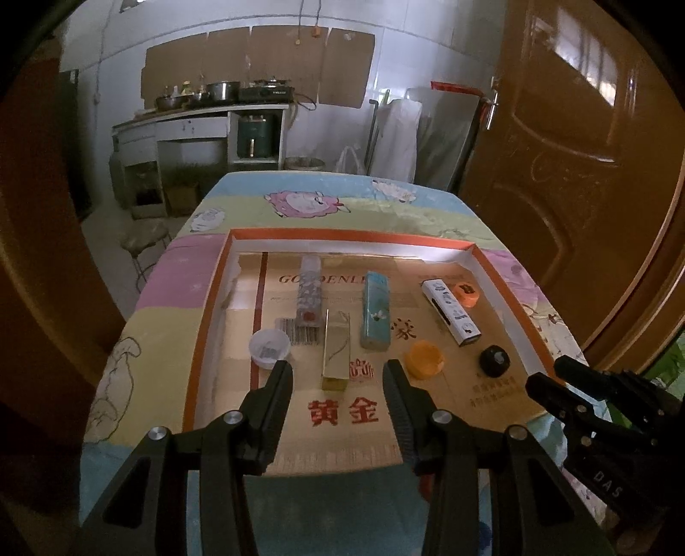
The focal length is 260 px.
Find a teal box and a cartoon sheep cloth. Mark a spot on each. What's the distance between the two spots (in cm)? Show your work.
Teal box: pixel (376, 309), depth: about 22.4 cm
Cartoon sheep cloth: pixel (308, 200), depth: about 40.5 cm
Difference across the image: about 18.7 cm
Depth difference = 40.5 - 22.4 = 18.1 cm
Distance = sqrt(difference across the image^2 + depth difference^2) = sqrt(18.7^2 + 18.1^2) = 26.0 cm
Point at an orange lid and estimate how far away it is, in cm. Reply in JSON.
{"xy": [424, 360], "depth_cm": 19.6}
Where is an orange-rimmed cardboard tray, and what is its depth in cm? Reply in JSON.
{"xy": [205, 316], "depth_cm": 17.8}
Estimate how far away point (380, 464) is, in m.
0.146
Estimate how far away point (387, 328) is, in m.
0.213
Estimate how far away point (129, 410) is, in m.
0.134
